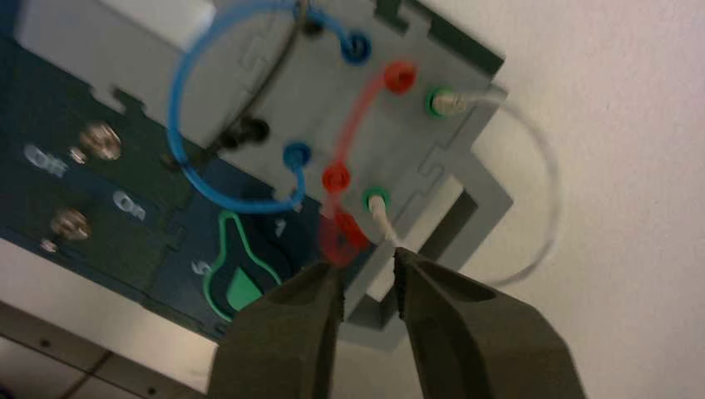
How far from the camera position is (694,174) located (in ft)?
0.851

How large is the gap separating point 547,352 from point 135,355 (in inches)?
14.94

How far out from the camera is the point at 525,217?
10.83 inches

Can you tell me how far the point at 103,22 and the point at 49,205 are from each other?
0.337 ft

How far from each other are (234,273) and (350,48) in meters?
0.121

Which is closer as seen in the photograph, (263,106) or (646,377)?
(263,106)

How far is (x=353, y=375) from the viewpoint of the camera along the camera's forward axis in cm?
33.4

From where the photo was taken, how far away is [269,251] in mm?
183

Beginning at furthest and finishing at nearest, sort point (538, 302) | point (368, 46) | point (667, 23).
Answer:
1. point (538, 302)
2. point (667, 23)
3. point (368, 46)

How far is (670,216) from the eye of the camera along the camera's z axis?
271 millimetres

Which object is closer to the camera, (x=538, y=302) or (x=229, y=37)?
(x=229, y=37)

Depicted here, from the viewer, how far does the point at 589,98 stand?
0.244 meters

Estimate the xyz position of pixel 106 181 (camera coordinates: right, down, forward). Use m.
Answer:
(-0.127, -0.008, 0.183)

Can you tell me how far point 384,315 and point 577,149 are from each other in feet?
0.607

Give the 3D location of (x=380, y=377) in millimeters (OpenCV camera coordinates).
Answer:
(28, 171, 334)

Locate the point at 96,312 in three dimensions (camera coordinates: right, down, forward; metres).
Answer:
(-0.231, 0.105, 0.319)

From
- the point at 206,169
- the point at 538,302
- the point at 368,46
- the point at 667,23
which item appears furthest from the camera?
the point at 538,302

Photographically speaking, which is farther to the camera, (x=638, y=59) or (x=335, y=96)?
(x=638, y=59)

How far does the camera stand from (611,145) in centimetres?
25.4

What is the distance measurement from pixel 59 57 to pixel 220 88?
0.076 metres

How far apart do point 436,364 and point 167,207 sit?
15.4 cm

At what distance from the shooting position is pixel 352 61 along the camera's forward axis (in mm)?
160

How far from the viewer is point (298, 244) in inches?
7.54
